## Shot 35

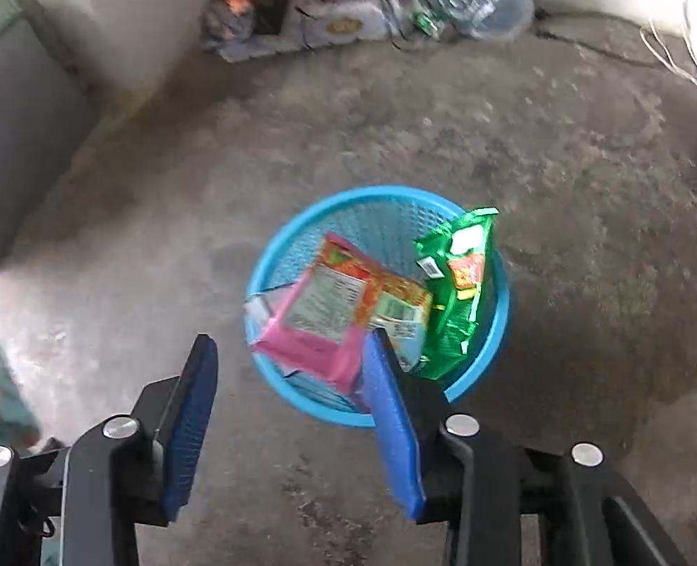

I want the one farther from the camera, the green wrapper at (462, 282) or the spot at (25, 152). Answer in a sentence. My answer is the spot at (25, 152).
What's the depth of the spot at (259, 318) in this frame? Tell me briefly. Roughly 37.3cm.
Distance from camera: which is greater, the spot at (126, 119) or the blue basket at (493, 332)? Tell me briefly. The spot at (126, 119), I'd say.
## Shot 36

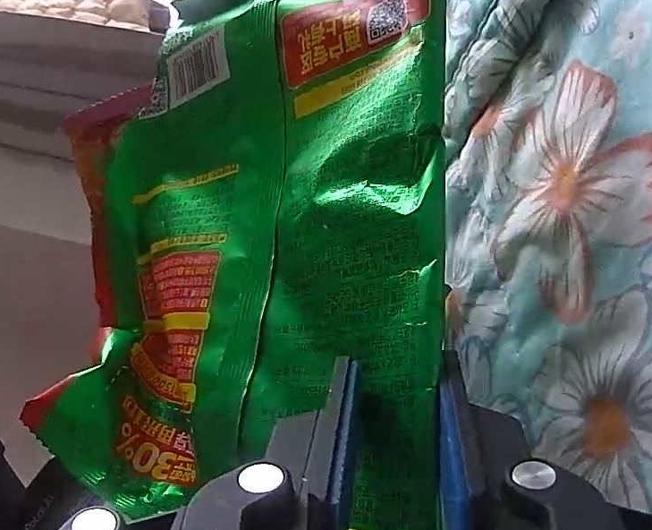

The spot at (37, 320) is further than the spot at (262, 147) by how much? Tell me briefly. 130.7cm more distance.
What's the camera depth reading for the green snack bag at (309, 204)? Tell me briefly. Roughly 13.9cm.
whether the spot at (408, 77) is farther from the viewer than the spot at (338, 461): Yes.
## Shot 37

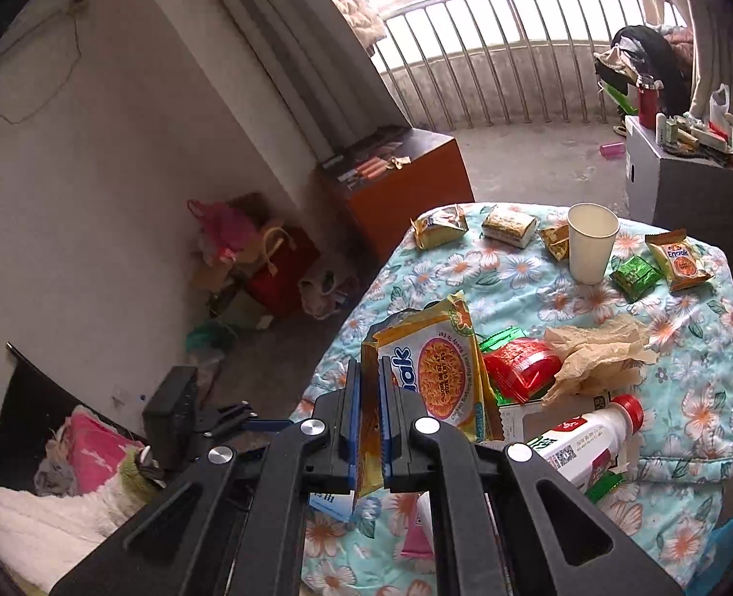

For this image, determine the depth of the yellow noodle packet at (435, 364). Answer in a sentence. That's 13.5cm.
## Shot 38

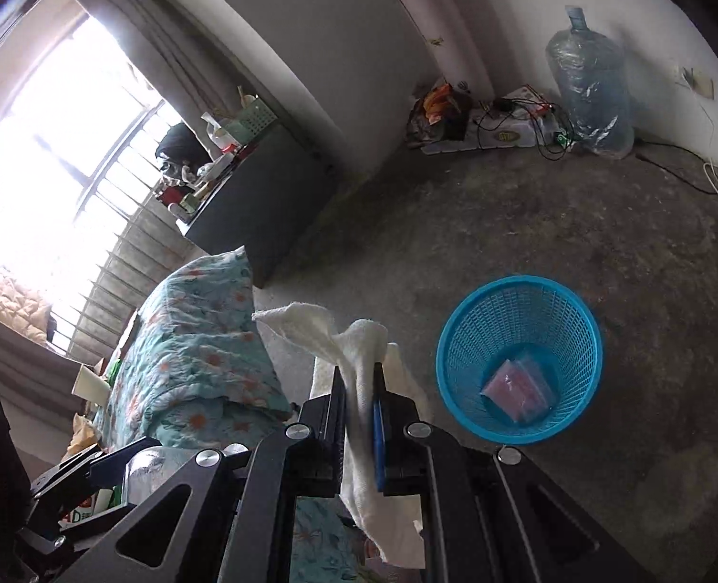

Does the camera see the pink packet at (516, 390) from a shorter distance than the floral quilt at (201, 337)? No.
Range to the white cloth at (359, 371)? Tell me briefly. Estimated at 10.5cm.
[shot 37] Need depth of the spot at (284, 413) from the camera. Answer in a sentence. The depth is 103.5cm.
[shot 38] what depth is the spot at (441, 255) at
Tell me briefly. Roughly 79.3cm.
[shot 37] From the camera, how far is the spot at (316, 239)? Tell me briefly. Looks like 138.6cm.
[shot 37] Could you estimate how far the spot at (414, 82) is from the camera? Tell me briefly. About 179.2cm.
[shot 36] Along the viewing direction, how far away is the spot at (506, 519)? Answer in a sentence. The depth is 7.2cm.
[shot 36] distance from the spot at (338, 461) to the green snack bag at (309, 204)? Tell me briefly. Estimated: 7.0cm.
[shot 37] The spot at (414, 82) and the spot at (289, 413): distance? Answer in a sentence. I'd say 225.8cm.
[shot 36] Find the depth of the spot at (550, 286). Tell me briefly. Approximately 15.1cm.
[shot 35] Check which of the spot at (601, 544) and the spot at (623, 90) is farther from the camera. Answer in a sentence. The spot at (623, 90) is further.
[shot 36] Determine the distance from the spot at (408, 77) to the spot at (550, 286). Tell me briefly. ~7.4cm
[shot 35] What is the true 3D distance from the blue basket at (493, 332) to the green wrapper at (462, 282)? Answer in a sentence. It comes to 6.1cm.
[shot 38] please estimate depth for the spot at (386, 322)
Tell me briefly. Close to 78.0cm.
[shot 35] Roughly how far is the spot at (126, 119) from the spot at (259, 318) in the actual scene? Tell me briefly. Estimated: 96.6cm.
